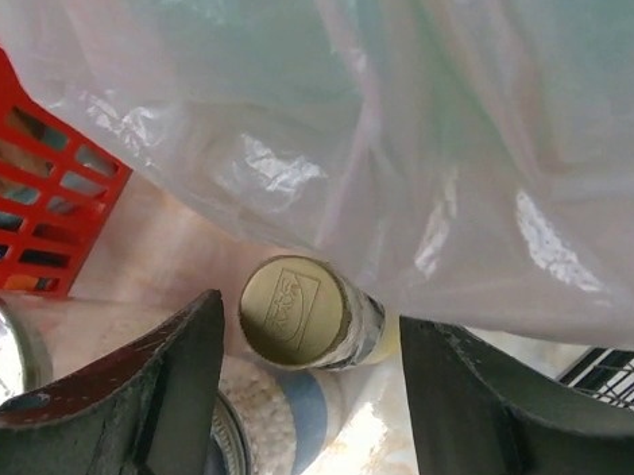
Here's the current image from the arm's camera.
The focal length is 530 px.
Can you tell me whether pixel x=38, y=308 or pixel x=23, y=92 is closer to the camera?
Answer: Pixel x=38, y=308
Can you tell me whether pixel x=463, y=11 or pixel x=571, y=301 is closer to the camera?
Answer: Pixel x=463, y=11
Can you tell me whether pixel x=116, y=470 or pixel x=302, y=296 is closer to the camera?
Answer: Pixel x=116, y=470
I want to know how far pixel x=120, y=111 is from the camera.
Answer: Approximately 2.5 inches
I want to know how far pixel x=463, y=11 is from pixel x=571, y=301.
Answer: Approximately 1.5 inches
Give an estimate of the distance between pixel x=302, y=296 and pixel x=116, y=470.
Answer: Approximately 2.7 inches
